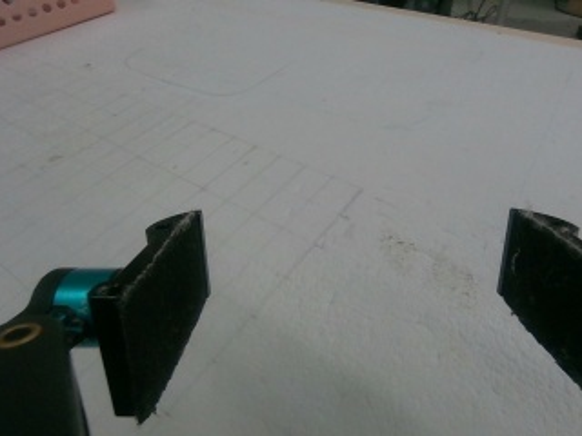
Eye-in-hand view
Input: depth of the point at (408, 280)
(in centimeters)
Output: 17.5 cm
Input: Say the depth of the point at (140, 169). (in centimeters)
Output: 24.8 cm
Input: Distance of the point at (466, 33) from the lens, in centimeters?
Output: 36.0 cm
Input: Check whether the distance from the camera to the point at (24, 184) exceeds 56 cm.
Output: No
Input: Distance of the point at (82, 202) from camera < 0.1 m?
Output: No
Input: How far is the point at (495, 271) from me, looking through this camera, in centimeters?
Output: 17.4 cm
